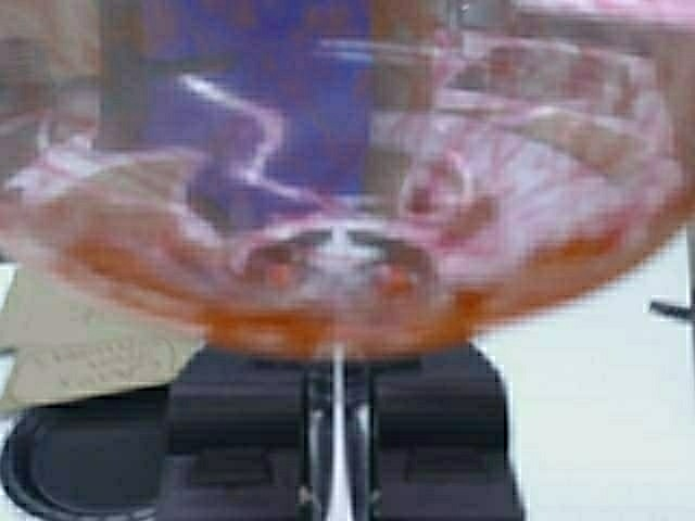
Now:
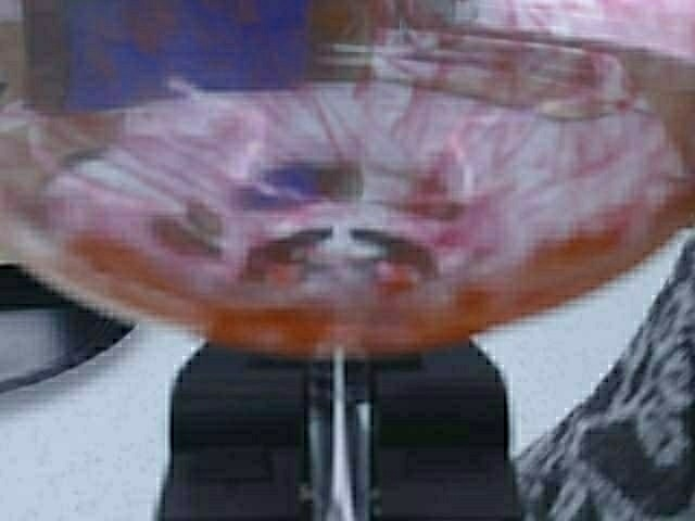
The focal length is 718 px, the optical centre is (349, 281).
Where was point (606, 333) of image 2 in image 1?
[583, 470]
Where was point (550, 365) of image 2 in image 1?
[536, 503]
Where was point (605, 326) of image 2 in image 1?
[583, 462]
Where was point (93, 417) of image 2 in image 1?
out of view
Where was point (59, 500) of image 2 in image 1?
out of view
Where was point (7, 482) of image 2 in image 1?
out of view
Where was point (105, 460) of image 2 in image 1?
out of view
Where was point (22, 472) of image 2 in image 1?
out of view
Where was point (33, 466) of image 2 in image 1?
out of view
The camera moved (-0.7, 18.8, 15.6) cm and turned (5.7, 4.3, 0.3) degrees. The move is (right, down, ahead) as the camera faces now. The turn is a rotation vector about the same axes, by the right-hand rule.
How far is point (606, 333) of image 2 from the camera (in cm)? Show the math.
In image 1: (583, 470)
Lens distortion: small
Corrected for the turn = (583, 470) rotated by (-5.7, -4.3, -0.3) degrees = (532, 543)
Shift in y = 543 - 333 = 210 px
Pixels from centre = 543 - 281 = 262 px
Depth = (focal length * move down - pixels from centre * move ahead) / shift = (718 * 18.8 - 262 * 15.6) / 210 = (13498.4 - 4087.2) / 210 = 9411.2 / 210 = 44.8 cm
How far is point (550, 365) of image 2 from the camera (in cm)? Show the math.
In image 1: (536, 503)
Lens distortion: small
Corrected for the turn = (536, 503) rotated by (-5.7, -4.3, -0.3) degrees = (486, 579)
Shift in y = 579 - 365 = 214 px
Pixels from centre = 579 - 281 = 298 px
Depth = (focal length * move down - pixels from centre * move ahead) / shift = (718 * 18.8 - 298 * 15.6) / 214 = (13498.4 - 4648.8) / 214 = 8849.6 / 214 = 41.4 cm
